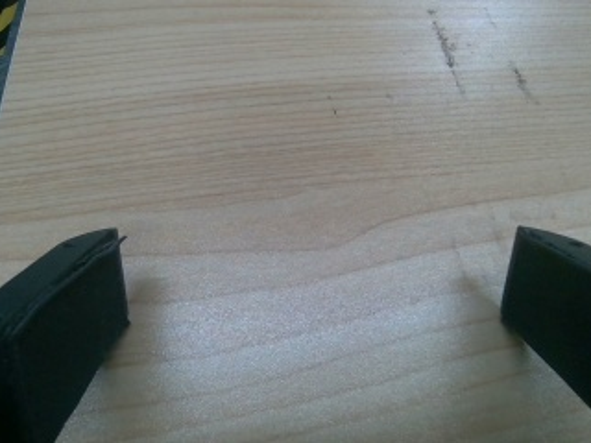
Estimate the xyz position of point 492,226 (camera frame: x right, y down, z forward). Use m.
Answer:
(0.053, 0.001, 0.110)

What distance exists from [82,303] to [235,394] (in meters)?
0.040

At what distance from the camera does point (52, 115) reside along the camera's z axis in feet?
0.398

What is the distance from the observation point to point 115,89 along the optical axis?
0.417 feet

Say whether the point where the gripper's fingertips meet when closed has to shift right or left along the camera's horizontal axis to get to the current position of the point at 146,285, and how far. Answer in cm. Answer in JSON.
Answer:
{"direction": "left", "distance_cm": 4.0}

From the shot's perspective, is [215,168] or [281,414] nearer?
[281,414]

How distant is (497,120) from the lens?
127 millimetres

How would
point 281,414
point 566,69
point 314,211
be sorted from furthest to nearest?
1. point 566,69
2. point 314,211
3. point 281,414

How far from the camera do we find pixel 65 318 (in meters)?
0.063

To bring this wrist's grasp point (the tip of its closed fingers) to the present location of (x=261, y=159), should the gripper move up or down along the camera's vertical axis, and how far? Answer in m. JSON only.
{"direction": "up", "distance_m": 0.025}

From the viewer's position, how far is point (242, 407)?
0.087 m

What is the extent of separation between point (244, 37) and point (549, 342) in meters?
0.126

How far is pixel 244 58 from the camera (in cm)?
13.5

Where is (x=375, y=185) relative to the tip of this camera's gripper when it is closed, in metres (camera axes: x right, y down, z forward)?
(0.020, -0.018, 0.001)

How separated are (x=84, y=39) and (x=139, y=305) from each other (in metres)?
0.101

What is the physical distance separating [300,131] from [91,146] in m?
0.063

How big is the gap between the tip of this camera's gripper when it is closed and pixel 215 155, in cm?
3.8

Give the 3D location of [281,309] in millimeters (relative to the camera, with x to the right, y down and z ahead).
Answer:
(-3, 21, 97)

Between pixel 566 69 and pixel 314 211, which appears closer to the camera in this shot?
pixel 314 211

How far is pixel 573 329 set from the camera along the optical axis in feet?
0.239

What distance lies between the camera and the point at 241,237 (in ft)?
0.346

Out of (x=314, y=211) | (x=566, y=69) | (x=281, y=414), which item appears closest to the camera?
(x=281, y=414)

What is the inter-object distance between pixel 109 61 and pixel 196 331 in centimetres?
9.8

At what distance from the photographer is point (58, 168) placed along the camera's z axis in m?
0.113

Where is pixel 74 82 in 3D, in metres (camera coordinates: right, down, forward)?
(-0.073, -0.046, 0.128)

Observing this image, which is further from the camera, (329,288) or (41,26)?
(41,26)

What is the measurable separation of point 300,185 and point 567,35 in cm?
11.4
